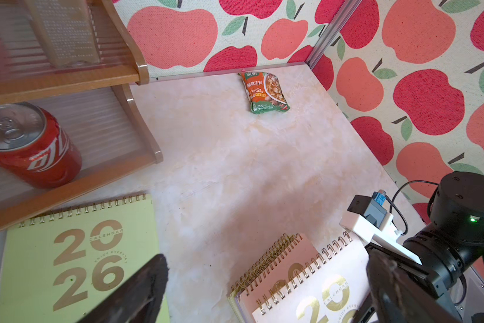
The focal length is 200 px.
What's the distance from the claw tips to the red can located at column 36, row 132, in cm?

25.9 cm.

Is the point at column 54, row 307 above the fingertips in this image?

No.

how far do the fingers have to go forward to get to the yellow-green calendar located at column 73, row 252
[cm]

10.7 cm.

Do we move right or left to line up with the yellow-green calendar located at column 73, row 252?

Left.

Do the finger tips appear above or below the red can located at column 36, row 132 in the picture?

Below.

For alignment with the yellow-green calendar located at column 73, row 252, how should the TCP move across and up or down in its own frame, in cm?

Left 24.4 cm, down 13.4 cm.

